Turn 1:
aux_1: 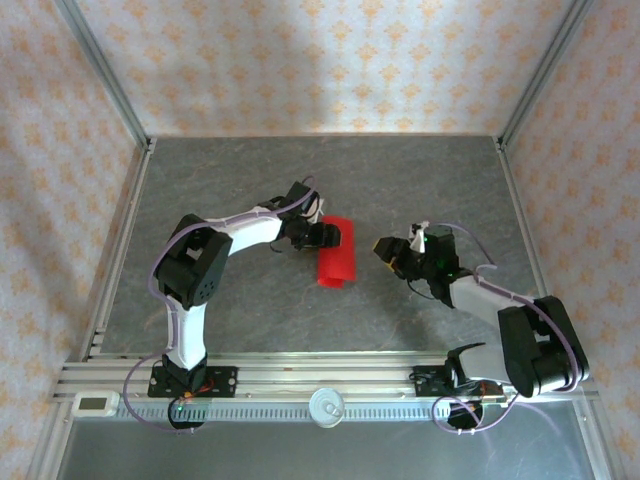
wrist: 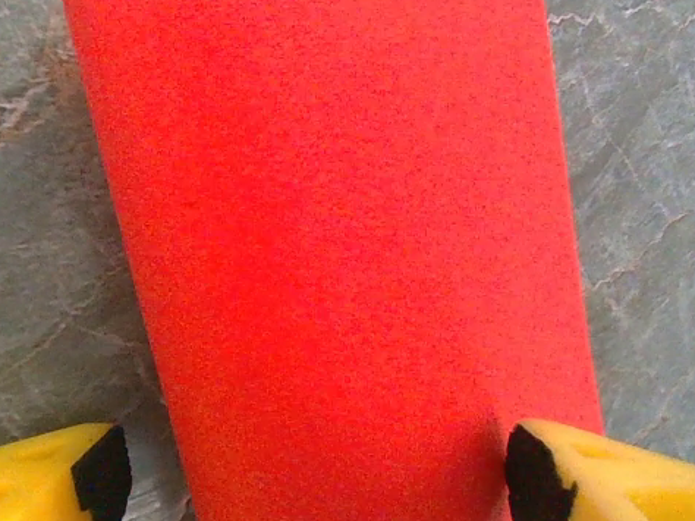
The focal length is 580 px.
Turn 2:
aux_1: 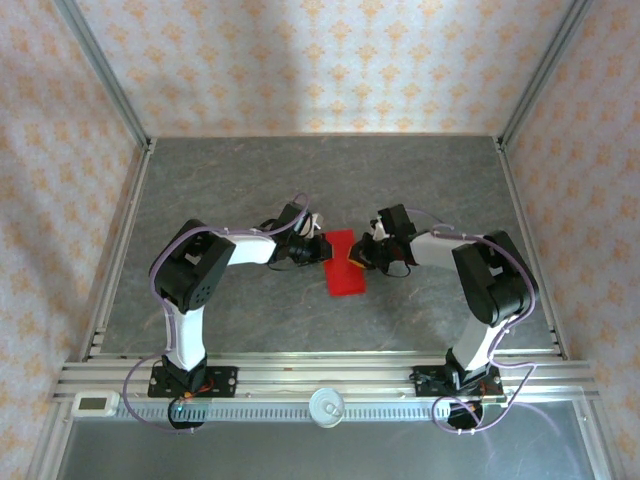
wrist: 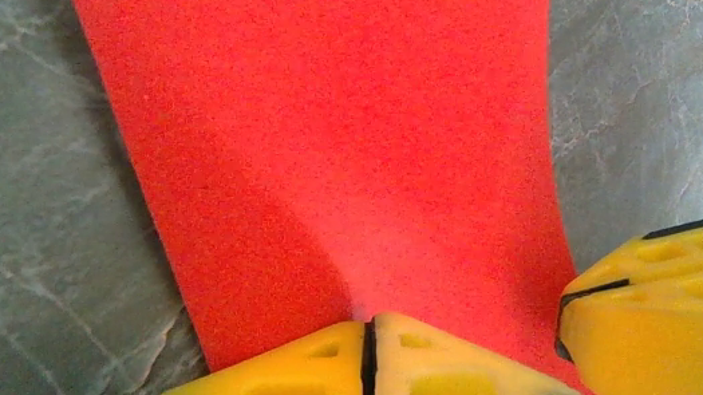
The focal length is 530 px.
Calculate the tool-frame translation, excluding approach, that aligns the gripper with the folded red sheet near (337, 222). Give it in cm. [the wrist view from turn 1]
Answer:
0.4 cm to the right and 4.0 cm up.
